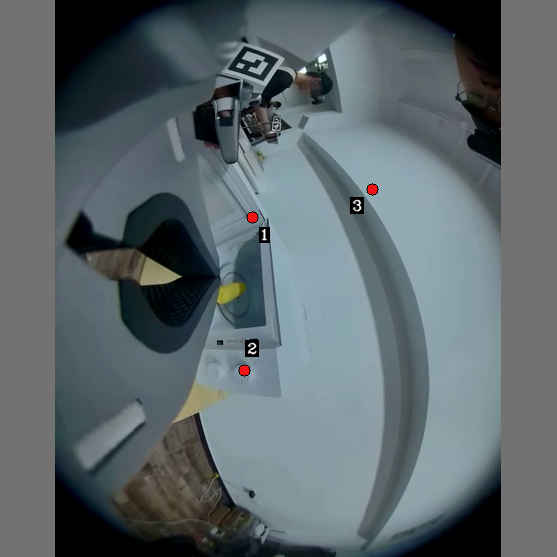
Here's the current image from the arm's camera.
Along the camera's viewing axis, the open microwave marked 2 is 8.7 inches out.
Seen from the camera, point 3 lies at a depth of 24.8 inches.
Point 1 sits 13.8 inches from the camera.
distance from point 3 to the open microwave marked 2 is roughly 41.8 inches
